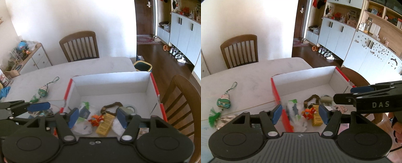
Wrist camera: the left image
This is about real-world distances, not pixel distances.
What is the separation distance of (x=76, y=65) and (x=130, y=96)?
1.273 feet

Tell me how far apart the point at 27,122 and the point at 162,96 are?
1.42 metres

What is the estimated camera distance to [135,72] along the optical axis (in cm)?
31.1

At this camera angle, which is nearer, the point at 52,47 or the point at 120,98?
the point at 120,98

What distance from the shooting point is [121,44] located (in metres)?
1.24

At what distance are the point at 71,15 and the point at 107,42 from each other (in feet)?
1.95

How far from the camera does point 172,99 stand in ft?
3.40

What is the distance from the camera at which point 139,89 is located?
361 mm

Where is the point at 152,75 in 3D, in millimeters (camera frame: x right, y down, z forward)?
(170, -23, 292)

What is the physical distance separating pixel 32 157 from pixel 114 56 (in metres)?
1.42

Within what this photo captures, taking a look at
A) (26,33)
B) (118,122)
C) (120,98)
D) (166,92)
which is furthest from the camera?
(26,33)

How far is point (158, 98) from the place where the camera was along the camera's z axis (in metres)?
0.24

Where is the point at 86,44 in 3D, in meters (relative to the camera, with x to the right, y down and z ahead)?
(-0.171, -0.468, 1.171)

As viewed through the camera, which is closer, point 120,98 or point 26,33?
point 120,98

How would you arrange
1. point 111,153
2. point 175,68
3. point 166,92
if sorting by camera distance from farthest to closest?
1. point 175,68
2. point 166,92
3. point 111,153

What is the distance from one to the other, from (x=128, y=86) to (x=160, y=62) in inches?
68.04

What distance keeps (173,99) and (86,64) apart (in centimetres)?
120.9

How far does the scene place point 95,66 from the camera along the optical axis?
0.56 metres

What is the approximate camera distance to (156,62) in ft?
5.46

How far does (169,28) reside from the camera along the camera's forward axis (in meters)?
1.70

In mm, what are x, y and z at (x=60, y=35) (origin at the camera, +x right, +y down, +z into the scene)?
(-511, -617, 1111)

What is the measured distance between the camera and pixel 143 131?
24.4 cm

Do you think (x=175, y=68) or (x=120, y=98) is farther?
(x=175, y=68)
